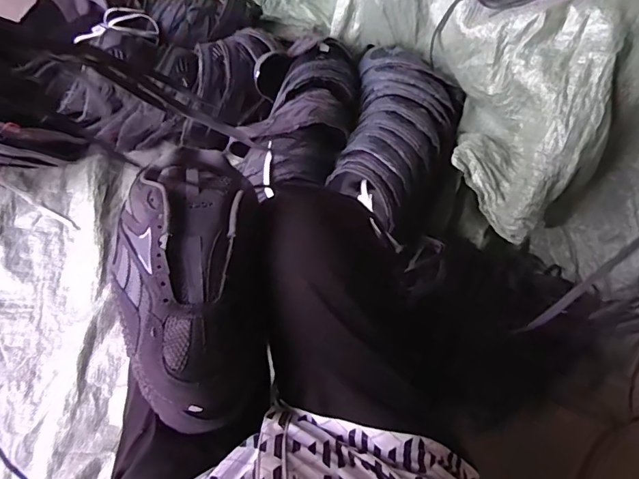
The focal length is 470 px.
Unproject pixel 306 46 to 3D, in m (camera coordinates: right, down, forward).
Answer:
(-0.023, -0.355, 0.862)

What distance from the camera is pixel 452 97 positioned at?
2.984 feet

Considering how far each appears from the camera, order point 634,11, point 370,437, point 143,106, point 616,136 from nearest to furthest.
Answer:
point 370,437
point 634,11
point 616,136
point 143,106

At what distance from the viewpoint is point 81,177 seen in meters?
0.925

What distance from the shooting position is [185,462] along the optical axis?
0.397 metres

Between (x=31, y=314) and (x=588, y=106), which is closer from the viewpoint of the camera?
(x=588, y=106)

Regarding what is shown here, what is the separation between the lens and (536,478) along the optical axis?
0.714 meters

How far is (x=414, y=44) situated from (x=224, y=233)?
27.33 inches

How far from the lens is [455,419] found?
29.98 inches

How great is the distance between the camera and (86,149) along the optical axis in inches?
36.29

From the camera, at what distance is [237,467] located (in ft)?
1.257

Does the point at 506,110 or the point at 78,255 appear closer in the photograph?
the point at 506,110

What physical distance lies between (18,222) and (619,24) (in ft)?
3.464

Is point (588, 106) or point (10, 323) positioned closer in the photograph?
point (588, 106)

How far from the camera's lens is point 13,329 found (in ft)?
2.725

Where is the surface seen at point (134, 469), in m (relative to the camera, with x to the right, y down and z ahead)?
(-0.156, 0.194, 0.395)

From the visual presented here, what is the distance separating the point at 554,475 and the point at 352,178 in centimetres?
56.2

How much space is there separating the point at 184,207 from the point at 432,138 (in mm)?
526

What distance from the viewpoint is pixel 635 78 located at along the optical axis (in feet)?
2.180

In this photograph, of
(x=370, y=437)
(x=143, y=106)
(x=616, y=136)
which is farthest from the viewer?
(x=143, y=106)

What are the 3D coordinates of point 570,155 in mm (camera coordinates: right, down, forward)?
(356, -120, 665)

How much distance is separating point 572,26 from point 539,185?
0.233m

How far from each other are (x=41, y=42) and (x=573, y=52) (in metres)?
0.958
